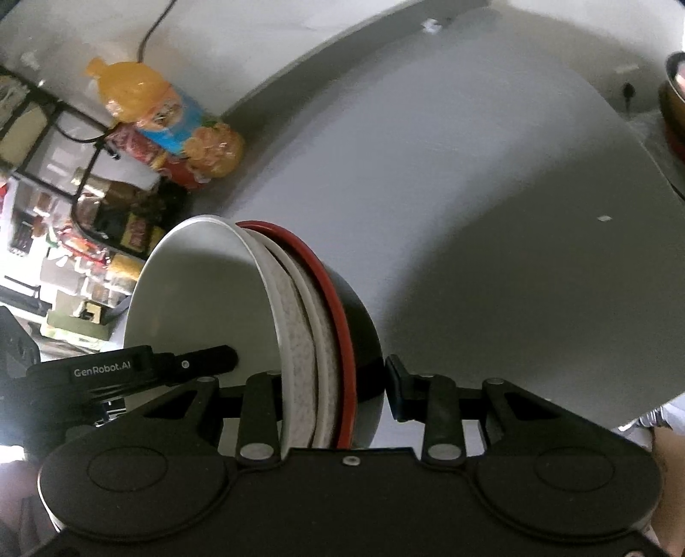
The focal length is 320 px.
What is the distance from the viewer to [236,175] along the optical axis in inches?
16.64

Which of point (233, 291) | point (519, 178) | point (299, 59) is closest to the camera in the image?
point (233, 291)

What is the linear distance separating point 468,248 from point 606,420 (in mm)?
159

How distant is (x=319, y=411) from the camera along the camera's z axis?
93 mm

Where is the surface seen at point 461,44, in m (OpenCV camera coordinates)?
(0.131, -0.286, 0.285)

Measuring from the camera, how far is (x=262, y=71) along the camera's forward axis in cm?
37.1

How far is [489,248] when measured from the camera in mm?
212

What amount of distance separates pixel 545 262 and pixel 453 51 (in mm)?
277

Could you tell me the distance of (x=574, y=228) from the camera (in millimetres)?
182

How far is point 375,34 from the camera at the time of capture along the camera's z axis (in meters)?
0.33

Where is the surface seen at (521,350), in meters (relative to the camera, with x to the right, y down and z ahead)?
(0.110, 0.044, 0.182)

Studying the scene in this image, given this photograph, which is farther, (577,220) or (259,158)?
(259,158)

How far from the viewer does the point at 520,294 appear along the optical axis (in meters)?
0.19

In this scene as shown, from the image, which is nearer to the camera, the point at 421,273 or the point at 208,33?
the point at 421,273

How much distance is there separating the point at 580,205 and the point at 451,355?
0.15 metres

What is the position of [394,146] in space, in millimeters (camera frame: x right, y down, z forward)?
(41, -132, 286)

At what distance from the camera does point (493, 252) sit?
0.21m

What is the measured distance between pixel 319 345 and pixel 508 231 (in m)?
0.17

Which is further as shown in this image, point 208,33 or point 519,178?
point 208,33

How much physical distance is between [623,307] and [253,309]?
0.23m

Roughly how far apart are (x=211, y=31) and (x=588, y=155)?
1.481 ft

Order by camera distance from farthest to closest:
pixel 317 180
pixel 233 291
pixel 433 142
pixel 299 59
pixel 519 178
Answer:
pixel 299 59 > pixel 317 180 > pixel 433 142 > pixel 519 178 > pixel 233 291

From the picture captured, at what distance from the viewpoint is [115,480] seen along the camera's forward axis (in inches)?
1.47
